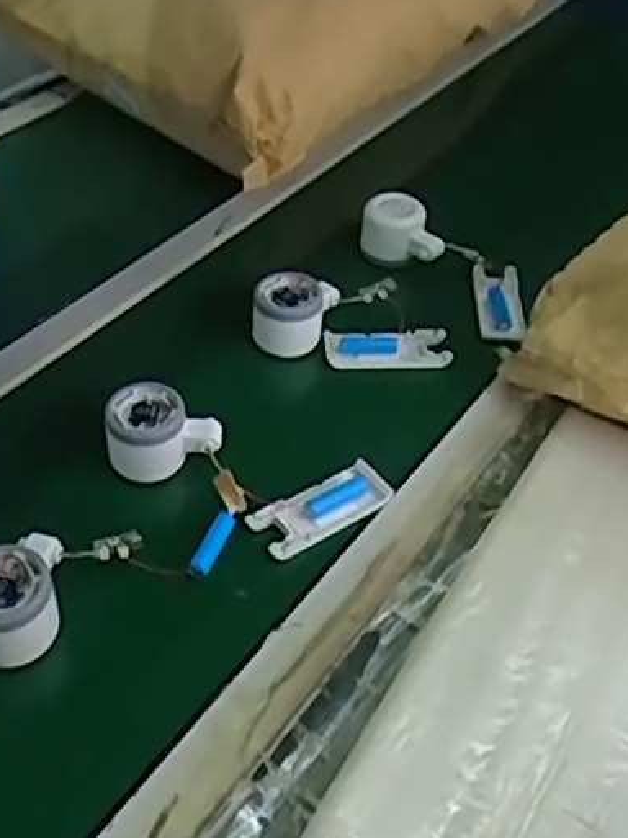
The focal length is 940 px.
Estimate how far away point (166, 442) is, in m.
0.65
